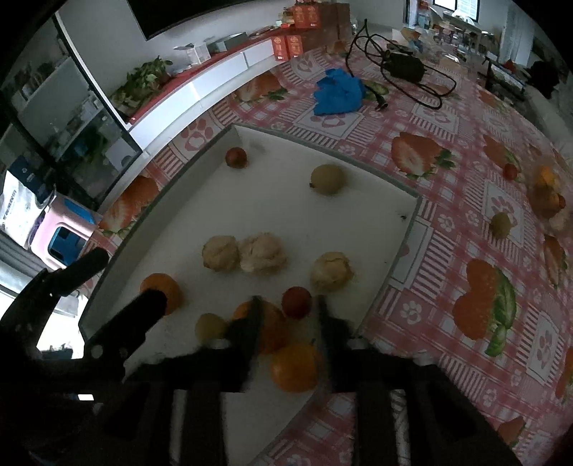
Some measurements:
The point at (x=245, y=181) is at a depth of 8.5 inches.
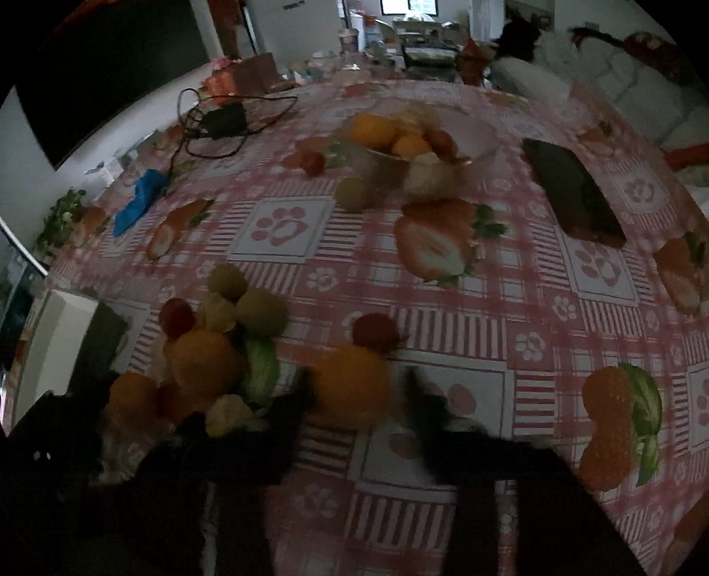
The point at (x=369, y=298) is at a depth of 6.1 inches.
